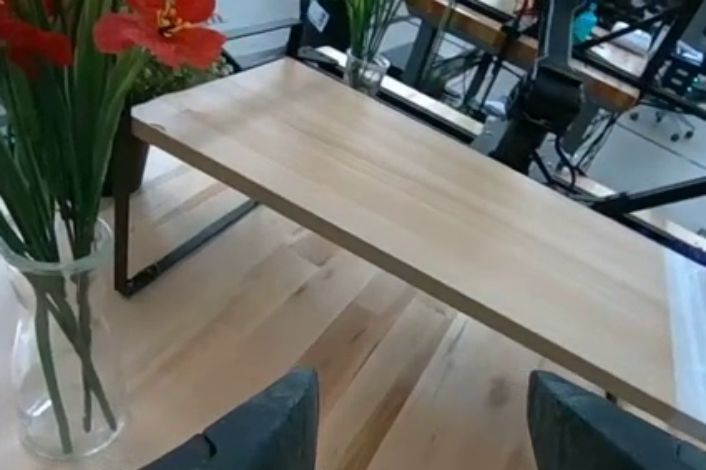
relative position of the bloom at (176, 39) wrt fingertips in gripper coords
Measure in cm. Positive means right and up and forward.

-7.3, +7.6, +8.3

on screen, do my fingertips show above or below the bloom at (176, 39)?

below

